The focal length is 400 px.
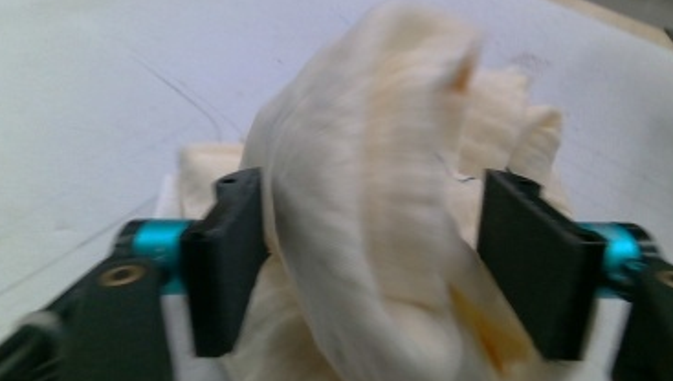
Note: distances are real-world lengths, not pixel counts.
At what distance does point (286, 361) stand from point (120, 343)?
0.187ft

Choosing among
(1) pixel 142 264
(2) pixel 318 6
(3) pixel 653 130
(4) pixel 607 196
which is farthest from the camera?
(2) pixel 318 6

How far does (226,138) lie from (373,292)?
0.13 m

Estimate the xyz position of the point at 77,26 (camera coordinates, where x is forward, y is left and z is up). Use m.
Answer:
(0.223, 0.148, 0.094)

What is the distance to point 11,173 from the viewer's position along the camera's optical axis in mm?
153

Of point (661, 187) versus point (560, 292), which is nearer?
point (560, 292)

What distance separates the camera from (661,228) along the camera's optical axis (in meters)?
0.18

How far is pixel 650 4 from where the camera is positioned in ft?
7.49

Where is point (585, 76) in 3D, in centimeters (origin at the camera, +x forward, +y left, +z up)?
(27.0, -17.1, 7.9)

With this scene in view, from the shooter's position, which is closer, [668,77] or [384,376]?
[384,376]

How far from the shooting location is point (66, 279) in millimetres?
130

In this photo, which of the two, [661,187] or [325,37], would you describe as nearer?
[661,187]

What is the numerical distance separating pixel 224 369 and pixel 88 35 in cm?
21.1

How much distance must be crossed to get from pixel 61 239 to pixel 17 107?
8.2cm

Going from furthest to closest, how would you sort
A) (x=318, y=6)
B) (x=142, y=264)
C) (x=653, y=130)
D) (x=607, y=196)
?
(x=318, y=6) > (x=653, y=130) > (x=607, y=196) > (x=142, y=264)

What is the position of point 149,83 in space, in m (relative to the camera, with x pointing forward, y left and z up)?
(0.200, 0.095, 0.055)

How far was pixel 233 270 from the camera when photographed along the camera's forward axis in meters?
0.08

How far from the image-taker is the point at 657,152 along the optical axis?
0.733 feet

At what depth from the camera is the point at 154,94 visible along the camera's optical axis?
0.20 metres

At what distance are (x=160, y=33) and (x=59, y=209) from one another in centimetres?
13.0

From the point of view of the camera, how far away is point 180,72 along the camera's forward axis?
20.9 cm

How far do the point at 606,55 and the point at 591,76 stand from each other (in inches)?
1.71

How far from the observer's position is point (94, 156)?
0.539ft
